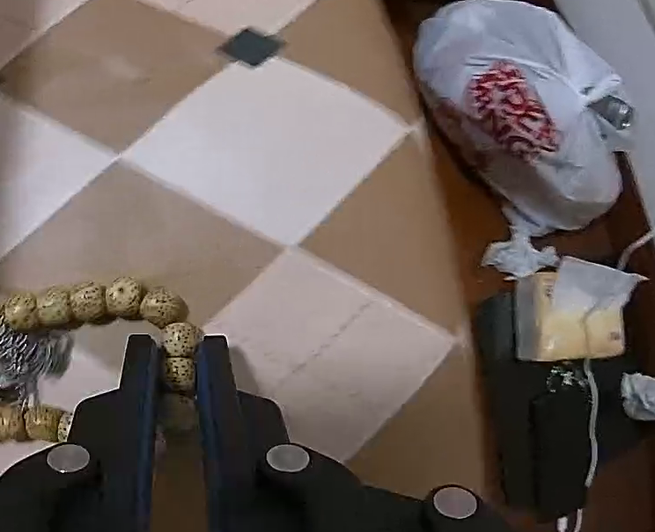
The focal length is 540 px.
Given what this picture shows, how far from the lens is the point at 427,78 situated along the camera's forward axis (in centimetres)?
59.5

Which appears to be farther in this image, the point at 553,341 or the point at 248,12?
the point at 553,341

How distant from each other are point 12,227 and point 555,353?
1.844 ft

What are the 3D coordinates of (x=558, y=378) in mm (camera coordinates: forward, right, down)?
(603, 284, 135)

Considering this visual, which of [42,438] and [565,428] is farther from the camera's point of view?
[565,428]

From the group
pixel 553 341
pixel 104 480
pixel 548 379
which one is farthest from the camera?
pixel 548 379

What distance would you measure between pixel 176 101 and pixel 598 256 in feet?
2.189

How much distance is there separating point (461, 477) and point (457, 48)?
1.757ft

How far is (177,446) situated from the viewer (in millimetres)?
124

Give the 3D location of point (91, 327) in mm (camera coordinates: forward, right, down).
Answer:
(124, -57, 16)

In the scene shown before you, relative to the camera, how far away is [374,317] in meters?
0.140

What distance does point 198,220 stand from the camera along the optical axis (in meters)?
0.135

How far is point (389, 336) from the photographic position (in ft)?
0.459

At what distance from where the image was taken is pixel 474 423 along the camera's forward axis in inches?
5.64

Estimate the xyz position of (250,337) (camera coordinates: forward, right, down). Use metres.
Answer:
(0.132, -0.018, 0.018)

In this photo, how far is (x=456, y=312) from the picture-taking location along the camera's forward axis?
0.146 m

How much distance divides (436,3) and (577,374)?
19.99 inches

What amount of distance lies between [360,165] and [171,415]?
81 millimetres

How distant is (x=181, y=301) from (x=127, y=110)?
0.180ft

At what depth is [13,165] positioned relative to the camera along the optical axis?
12.6 centimetres

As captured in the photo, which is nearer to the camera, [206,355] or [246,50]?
[206,355]

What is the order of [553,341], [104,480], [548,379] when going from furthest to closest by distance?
[548,379] > [553,341] > [104,480]

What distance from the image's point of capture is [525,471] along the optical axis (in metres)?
0.586
